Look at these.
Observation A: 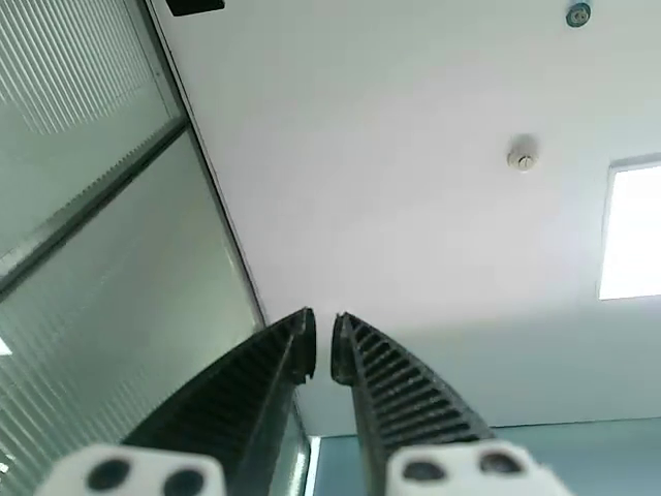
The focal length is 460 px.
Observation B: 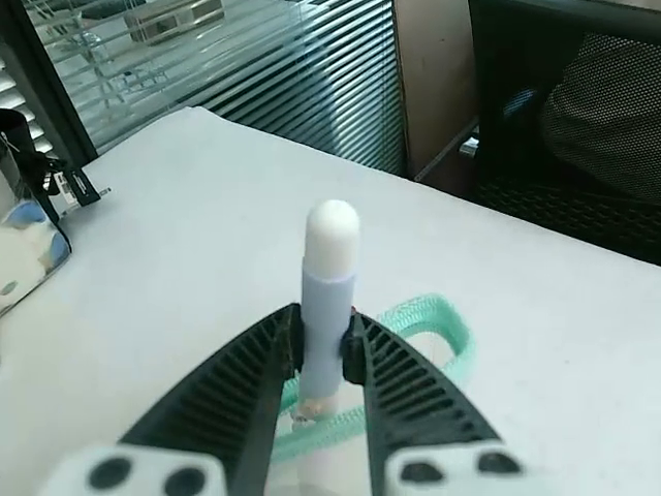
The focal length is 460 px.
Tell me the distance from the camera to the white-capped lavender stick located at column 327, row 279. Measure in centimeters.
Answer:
12.7
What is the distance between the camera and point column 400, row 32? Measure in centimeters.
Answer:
105.7
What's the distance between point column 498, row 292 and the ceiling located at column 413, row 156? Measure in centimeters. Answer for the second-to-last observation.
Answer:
48.3
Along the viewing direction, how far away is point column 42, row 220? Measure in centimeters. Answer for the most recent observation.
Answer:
47.7
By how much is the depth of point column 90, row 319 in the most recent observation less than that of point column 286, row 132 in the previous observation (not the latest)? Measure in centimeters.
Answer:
64.9
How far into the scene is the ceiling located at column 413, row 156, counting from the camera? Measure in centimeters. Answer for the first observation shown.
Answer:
111.6
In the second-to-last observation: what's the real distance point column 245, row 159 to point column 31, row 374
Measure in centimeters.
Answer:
66.5
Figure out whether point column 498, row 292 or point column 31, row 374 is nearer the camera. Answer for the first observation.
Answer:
point column 31, row 374
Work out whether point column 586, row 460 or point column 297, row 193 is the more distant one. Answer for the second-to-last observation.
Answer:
point column 586, row 460
